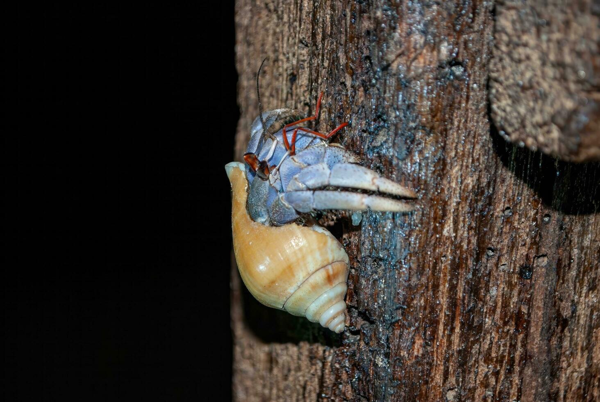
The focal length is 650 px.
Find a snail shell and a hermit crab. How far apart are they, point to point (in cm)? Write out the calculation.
Snail shell: at (288, 262), depth: about 16.9 cm
Hermit crab: at (287, 207), depth: about 17.5 cm
Offset across the image: about 1.4 cm
Depth offset = 17.5 - 16.9 = 0.6 cm
Distance = sqrt(offset across the image^2 + depth offset^2) = sqrt(1.4^2 + 0.6^2) = 1.5 cm
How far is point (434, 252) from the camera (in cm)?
16.1
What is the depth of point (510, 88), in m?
0.147
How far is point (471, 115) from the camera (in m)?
0.156
